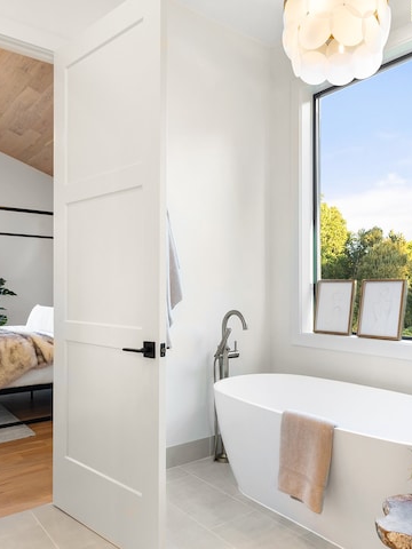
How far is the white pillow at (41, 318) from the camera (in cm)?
488.3
